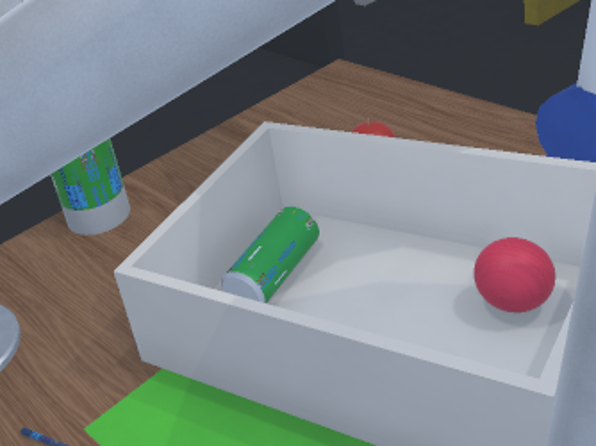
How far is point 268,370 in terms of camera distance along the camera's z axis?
2.575ft

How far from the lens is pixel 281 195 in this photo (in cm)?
106.4

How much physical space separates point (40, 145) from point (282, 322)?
0.516m

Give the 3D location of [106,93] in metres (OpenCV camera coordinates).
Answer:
(-0.052, -0.035, 0.226)

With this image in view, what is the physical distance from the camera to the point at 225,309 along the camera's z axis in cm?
76.4

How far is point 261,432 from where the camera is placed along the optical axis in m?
0.794

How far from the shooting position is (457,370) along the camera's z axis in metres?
0.668

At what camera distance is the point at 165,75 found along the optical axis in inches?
8.89

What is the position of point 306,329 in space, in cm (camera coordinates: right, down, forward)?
(0.5, 8.8, 72.6)

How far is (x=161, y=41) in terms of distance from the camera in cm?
21.8

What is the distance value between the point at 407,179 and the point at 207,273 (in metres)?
0.240

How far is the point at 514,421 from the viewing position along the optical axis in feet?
2.202

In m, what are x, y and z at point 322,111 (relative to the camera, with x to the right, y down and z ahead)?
(0.034, -0.165, 1.276)

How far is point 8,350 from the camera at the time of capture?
2.965 feet
